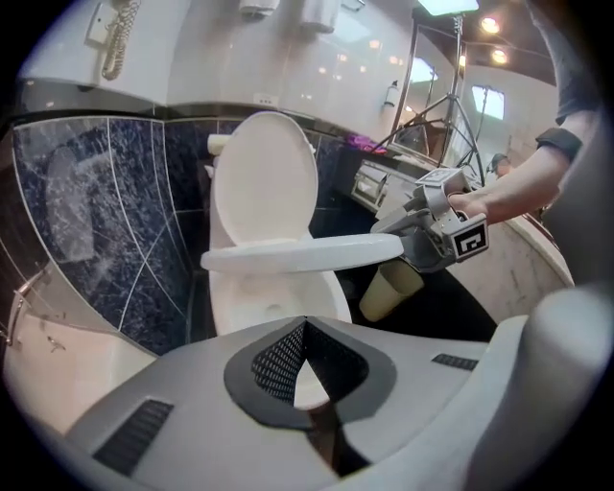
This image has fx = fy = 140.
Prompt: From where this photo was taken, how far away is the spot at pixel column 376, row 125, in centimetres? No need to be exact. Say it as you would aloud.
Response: sixty-five centimetres

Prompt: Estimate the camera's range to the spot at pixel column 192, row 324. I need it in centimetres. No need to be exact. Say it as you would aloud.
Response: fifty-seven centimetres

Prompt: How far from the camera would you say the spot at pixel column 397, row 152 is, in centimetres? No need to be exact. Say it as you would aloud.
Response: seventy-five centimetres

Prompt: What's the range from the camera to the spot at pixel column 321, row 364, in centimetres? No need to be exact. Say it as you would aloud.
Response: eight centimetres

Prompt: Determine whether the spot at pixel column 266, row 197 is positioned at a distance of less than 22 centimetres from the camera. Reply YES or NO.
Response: NO

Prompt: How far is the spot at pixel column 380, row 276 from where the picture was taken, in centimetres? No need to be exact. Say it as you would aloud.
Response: sixty-seven centimetres

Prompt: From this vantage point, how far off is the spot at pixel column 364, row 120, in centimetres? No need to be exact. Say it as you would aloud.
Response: sixty-two centimetres

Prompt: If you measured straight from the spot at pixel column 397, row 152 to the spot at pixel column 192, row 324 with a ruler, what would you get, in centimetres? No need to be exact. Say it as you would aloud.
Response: one hundred fifty-four centimetres

